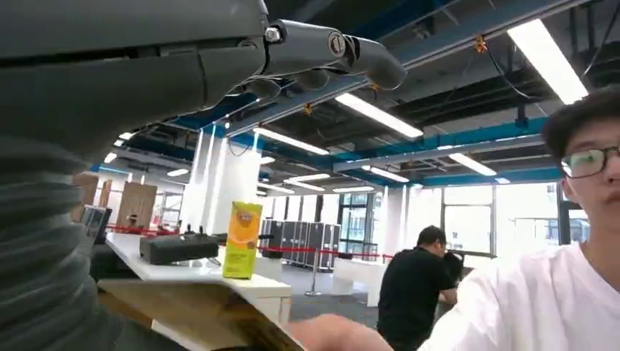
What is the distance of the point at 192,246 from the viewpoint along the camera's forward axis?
61.4 centimetres
